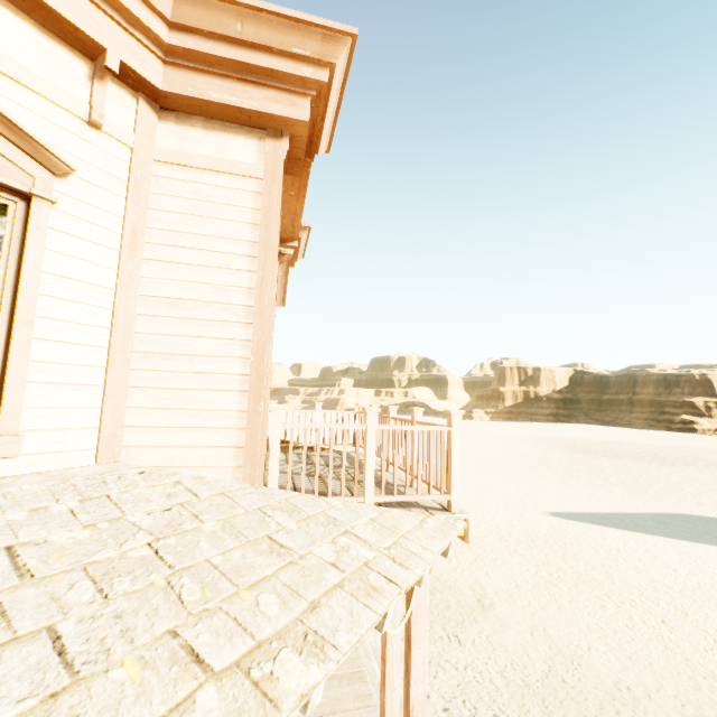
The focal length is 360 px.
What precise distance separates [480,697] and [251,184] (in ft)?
25.9

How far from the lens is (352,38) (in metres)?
3.30

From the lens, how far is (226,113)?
11.2 feet

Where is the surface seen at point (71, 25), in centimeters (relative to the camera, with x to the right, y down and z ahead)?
(-211, -244, 263)

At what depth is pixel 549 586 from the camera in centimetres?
916

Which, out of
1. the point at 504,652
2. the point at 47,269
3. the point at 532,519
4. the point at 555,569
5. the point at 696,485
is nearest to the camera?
the point at 47,269

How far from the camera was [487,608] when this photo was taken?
8.06 m

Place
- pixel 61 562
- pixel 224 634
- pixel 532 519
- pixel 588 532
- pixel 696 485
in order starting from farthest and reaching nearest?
pixel 696 485
pixel 532 519
pixel 588 532
pixel 61 562
pixel 224 634

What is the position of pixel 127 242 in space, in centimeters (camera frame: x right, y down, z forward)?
(-198, -99, 306)

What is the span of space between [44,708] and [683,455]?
51408 millimetres

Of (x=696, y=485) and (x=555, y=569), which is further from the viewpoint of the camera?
(x=696, y=485)

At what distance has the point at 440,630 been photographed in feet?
23.8

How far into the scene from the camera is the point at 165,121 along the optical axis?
11.0 ft

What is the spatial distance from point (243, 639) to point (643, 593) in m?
11.6

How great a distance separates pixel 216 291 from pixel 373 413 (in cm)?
190

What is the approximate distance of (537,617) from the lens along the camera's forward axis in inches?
307

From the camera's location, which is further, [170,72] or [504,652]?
[504,652]

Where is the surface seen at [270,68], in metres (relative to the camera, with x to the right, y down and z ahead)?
(-0.80, -2.65, 3.28)

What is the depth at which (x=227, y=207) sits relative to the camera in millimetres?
3412

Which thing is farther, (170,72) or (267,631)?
(170,72)

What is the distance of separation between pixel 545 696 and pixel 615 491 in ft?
60.6

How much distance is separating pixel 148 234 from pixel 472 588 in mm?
10069

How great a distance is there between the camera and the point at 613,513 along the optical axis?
1574 cm
